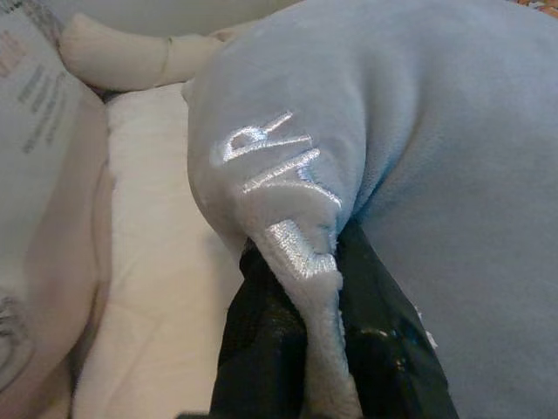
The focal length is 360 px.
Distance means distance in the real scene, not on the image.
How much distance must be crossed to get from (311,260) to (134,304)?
0.355 metres

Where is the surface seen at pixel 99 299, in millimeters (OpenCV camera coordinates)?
(-188, 91, 372)

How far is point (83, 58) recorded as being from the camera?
0.877 metres

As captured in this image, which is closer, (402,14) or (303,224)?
(303,224)

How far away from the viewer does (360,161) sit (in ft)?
0.313

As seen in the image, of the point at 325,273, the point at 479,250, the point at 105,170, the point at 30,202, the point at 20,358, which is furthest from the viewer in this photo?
the point at 105,170

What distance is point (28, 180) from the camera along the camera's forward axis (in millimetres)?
403

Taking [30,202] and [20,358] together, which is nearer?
[20,358]

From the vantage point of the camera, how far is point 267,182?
0.072 metres

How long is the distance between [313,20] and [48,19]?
101.5cm

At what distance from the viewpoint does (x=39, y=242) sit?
1.201ft

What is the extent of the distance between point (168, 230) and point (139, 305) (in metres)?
0.122

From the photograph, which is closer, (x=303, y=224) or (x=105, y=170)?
(x=303, y=224)

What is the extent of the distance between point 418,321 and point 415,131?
0.209 feet

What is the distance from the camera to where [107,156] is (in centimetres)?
67.4

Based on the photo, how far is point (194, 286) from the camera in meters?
0.379

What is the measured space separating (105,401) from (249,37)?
0.299m

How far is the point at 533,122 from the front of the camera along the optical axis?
0.110 m

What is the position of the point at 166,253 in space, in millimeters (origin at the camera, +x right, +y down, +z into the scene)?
(-137, 50, 429)

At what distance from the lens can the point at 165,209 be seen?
0.505 metres

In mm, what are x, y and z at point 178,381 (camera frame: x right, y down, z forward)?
(-85, 140, 297)

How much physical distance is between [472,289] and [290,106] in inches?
2.68

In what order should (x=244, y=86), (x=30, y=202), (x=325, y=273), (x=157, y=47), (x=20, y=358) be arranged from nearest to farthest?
(x=325, y=273)
(x=244, y=86)
(x=20, y=358)
(x=30, y=202)
(x=157, y=47)
